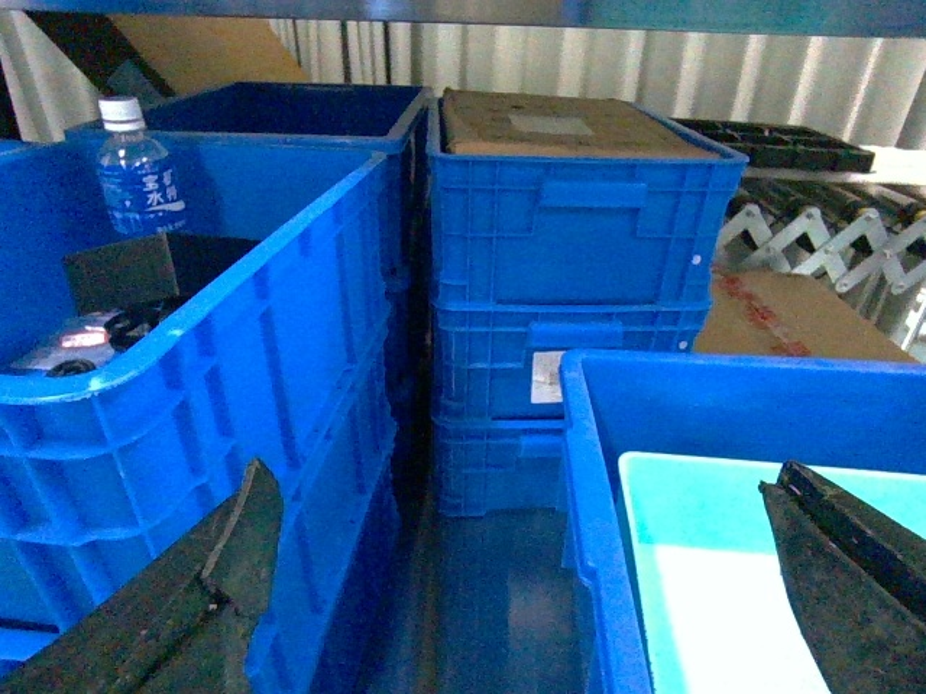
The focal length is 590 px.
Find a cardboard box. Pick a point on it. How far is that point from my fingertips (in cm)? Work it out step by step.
Where the fingertips would meet: at (527, 495), depth: about 10.0 cm
Cardboard box: at (483, 123), depth: about 69.6 cm
Ahead = object depth - fingertip depth = 69.6 - 10.0 = 59.6 cm
Right of the fingertips: about 0.1 cm
Down from the fingertips: about -30.7 cm
Total distance = sqrt(ahead^2 + right^2 + down^2) = sqrt(59.6^2 + 0.1^2 + (-30.7)^2) = 67.0 cm
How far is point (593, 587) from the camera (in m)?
0.304
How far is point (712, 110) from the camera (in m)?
1.565
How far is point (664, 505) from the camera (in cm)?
51.2
